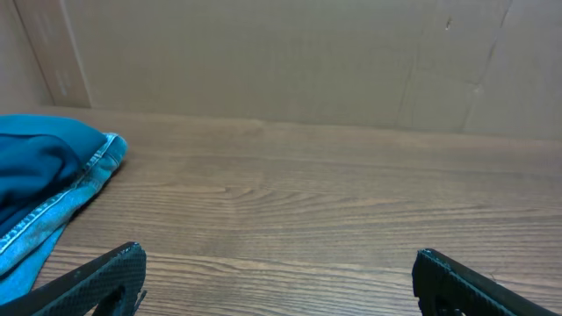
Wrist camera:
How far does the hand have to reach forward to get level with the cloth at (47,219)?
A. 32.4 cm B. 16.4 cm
B
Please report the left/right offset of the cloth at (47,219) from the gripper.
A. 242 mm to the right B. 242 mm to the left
B
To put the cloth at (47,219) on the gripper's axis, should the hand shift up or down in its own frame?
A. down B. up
A
